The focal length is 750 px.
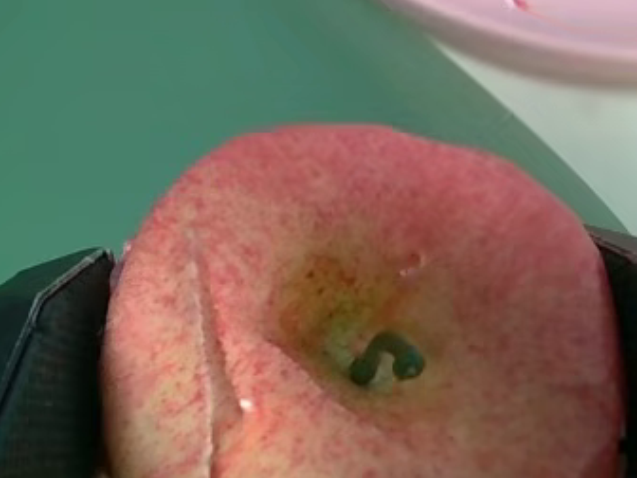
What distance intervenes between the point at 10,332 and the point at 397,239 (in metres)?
0.04

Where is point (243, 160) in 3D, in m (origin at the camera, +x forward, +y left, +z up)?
(0.088, 0.009, 0.009)

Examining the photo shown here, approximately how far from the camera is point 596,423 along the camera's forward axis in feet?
0.25

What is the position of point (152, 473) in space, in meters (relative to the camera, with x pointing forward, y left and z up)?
(0.069, 0.016, -0.022)

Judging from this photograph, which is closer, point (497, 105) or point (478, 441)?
point (478, 441)

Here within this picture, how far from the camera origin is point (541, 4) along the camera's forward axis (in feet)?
0.68

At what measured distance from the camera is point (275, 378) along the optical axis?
0.242ft

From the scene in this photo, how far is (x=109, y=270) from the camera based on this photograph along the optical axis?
90 millimetres

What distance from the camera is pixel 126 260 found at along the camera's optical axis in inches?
3.32

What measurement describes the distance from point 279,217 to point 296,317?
0.038 feet

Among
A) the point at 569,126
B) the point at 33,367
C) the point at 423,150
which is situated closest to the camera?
the point at 33,367

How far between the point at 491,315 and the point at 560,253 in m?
0.01

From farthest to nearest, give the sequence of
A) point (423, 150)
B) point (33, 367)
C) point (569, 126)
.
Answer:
1. point (569, 126)
2. point (423, 150)
3. point (33, 367)

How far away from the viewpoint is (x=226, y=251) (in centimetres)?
8.1

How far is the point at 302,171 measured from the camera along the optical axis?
0.09 m

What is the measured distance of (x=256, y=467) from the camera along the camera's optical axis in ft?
0.23

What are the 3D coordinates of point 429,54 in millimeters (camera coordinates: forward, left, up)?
(202, -29, 50)

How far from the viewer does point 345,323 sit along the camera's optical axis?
85 millimetres

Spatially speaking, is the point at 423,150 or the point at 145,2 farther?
the point at 145,2

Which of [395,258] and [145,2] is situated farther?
[145,2]

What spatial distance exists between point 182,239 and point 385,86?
12.6cm

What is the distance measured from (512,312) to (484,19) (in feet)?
0.42
